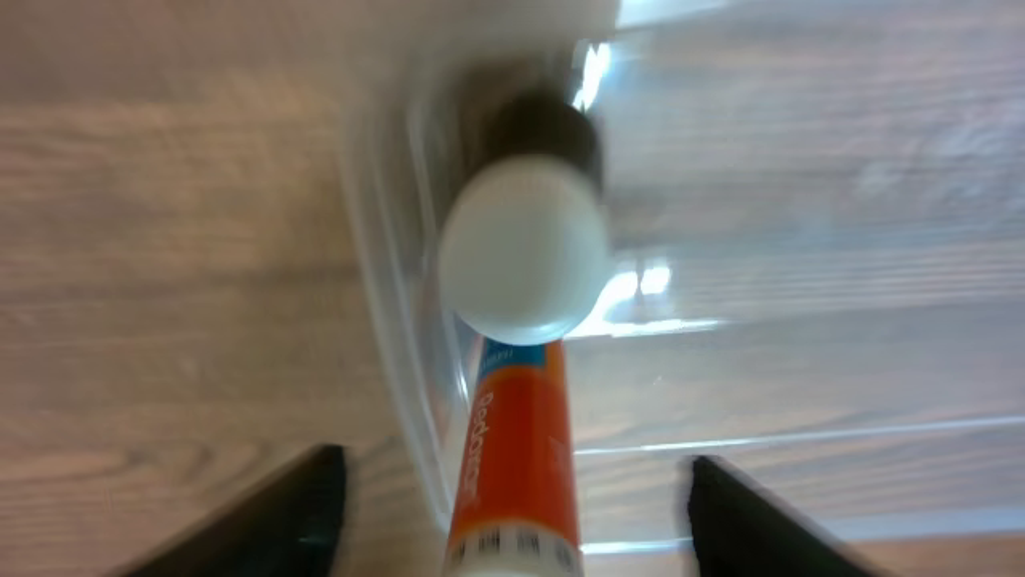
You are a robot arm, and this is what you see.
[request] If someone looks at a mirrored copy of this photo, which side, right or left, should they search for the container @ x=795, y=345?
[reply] left
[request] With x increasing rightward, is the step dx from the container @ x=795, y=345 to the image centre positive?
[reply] no
